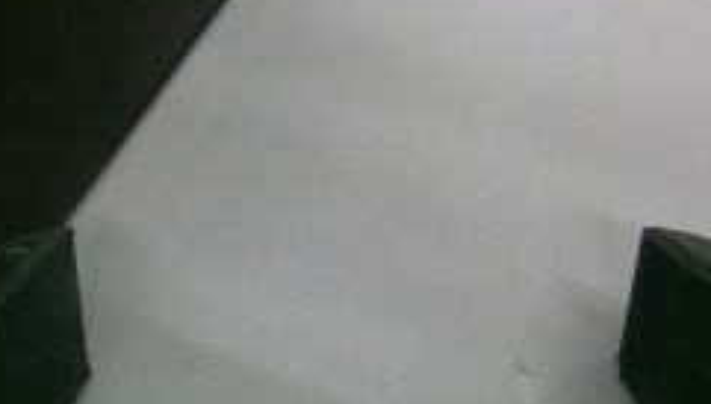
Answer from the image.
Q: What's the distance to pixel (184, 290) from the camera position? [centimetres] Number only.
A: 11.1
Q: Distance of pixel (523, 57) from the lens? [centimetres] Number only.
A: 14.2
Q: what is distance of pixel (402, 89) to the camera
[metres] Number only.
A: 0.136
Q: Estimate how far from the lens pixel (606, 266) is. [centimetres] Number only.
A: 11.7
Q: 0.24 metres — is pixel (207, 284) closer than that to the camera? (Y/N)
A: Y
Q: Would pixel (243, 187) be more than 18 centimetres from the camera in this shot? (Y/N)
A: N
